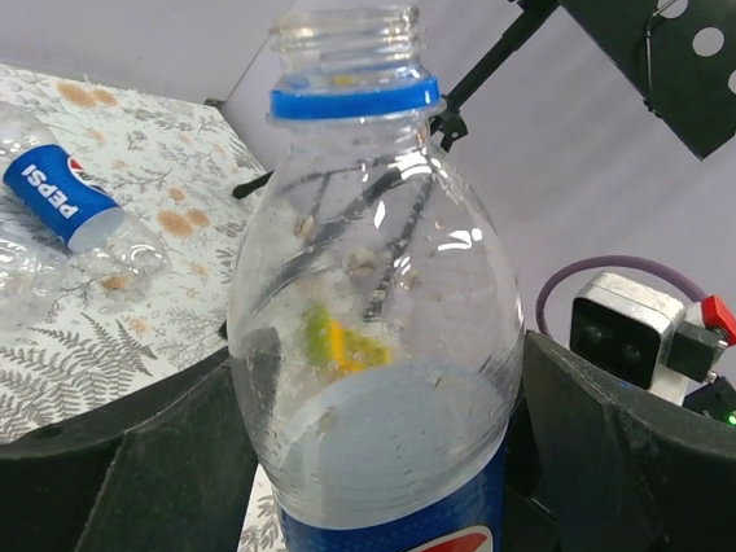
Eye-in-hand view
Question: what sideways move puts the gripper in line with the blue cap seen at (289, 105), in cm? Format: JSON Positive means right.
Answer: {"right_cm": -1.8}

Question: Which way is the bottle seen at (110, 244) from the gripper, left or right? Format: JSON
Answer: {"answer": "left"}

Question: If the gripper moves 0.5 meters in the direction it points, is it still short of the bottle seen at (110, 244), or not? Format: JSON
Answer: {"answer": false}

